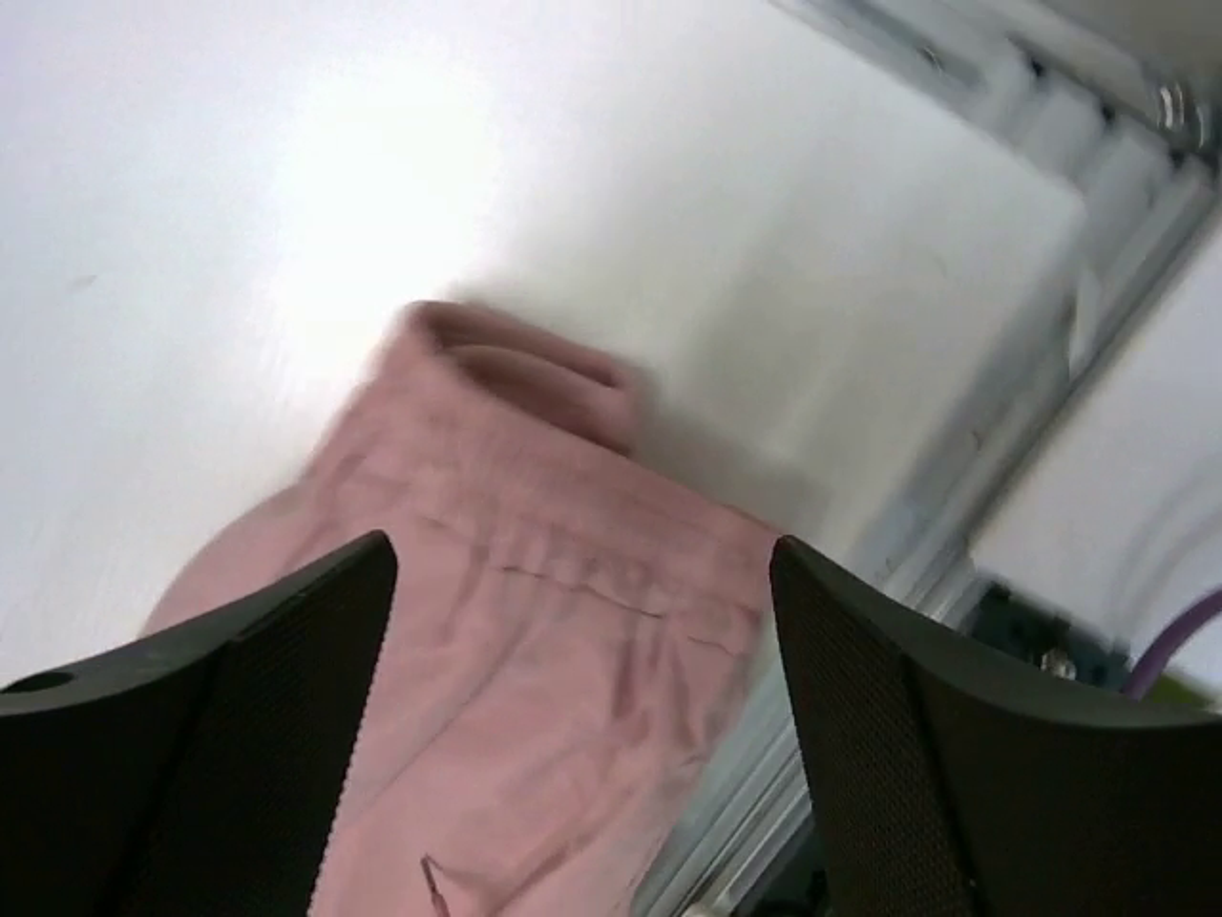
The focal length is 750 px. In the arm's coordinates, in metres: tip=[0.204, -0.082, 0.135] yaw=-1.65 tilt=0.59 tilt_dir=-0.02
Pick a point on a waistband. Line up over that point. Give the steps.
Waistband: at (596, 501)
Going straight down, the gripper lands at: (608, 414)
Error right in the picture ≈ -0.002 m
Error up in the picture ≈ -0.020 m
Picture right, in the arm's axes = (cos(yaw), sin(yaw)) = (cos(-1.65), sin(-1.65)) = (-0.079, -0.997)
Picture up, in the arm's axes = (-sin(yaw), cos(yaw)) = (0.997, -0.079)
Move = error right · picture right + error up · picture up = -0.002 · (-0.079, -0.997) + (-0.020) · (0.997, -0.079) = (-0.020, 0.004) m
Goal = tip + move = (0.204, -0.082) + (-0.020, 0.004) = (0.184, -0.078) m
Distance to move = √((-0.020)² + 0.004²) = 0.02040 m
Already lined up (within 0.02 m)? 0.02040 ≥ 0.02, so no
